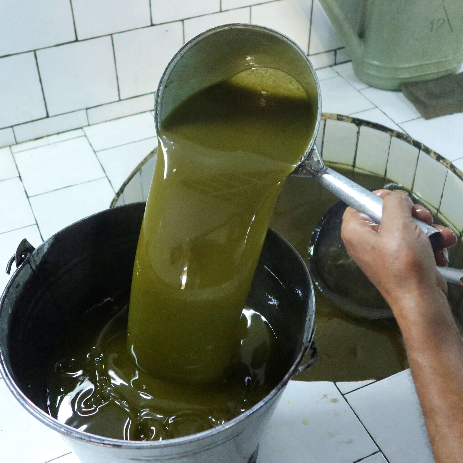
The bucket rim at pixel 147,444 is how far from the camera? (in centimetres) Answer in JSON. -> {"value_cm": 68.7}
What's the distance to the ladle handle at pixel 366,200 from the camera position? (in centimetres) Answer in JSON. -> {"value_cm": 86.7}
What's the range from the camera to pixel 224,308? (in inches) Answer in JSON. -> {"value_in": 33.7}
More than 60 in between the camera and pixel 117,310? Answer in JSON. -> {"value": false}
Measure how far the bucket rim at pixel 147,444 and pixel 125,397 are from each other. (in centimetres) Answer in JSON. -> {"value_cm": 21.9}
